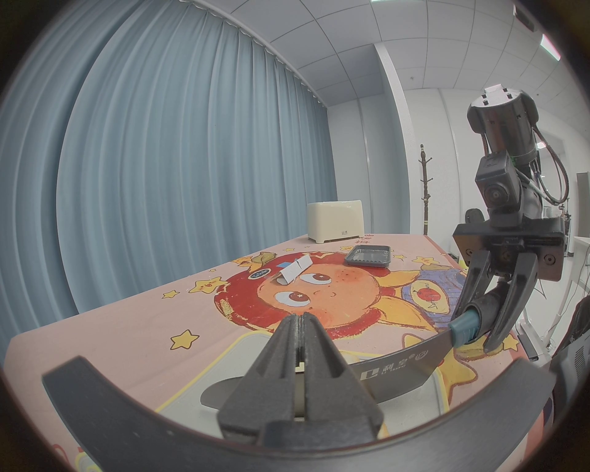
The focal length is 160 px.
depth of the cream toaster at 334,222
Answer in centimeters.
61.7 centimeters
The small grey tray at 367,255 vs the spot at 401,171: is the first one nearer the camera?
yep
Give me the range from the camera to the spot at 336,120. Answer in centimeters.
258.4 centimeters
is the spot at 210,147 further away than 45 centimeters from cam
yep
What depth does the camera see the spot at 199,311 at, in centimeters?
20.9 centimeters
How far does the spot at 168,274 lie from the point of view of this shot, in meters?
0.685 meters
